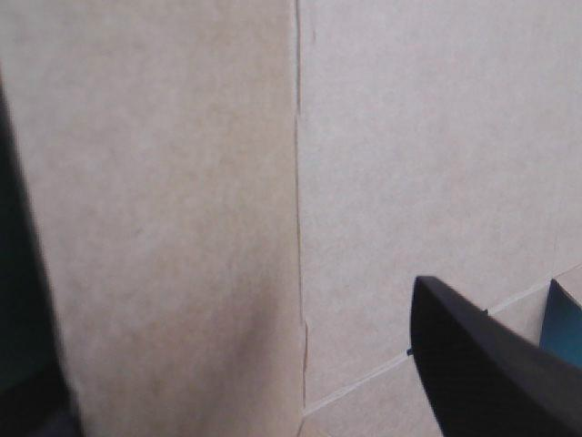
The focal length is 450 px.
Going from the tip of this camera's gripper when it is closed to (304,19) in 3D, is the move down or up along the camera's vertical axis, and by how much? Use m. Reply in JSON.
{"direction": "up", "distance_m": 0.088}

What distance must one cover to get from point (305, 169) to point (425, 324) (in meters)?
0.070

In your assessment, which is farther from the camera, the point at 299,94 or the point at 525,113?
the point at 525,113

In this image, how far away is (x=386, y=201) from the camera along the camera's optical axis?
185 millimetres

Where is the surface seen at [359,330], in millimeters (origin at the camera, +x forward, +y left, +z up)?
(196, -31, -58)

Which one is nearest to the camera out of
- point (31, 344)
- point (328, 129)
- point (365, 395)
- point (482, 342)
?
point (482, 342)

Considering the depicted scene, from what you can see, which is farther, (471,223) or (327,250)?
(471,223)

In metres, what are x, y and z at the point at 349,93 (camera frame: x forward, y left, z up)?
(0.162, -0.022, 0.037)

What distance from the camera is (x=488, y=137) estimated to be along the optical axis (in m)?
0.211

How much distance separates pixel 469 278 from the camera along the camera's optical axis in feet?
0.756

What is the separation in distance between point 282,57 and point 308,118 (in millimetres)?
23

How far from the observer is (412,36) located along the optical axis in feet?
0.562

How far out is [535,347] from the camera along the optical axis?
8.2cm

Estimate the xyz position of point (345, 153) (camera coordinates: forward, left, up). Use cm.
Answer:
(16.7, -2.1, 1.6)

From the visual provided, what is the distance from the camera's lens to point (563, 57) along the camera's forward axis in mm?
227

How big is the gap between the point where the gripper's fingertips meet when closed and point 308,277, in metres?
0.053

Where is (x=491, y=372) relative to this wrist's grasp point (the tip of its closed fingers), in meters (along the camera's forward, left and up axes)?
(-0.043, -0.033, 0.002)

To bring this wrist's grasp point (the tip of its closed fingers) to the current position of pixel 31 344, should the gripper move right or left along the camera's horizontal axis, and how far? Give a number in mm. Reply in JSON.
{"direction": "left", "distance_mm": 71}

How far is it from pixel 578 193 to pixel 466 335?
230mm

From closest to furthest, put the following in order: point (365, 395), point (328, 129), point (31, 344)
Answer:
point (31, 344) → point (328, 129) → point (365, 395)

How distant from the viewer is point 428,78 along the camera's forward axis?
18.1cm

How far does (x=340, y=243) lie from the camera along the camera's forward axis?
0.177 meters

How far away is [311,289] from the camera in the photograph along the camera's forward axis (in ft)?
0.573

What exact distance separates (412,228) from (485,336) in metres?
0.114

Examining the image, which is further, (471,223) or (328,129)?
(471,223)

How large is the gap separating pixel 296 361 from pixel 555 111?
182mm

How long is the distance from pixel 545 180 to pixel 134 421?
236 mm
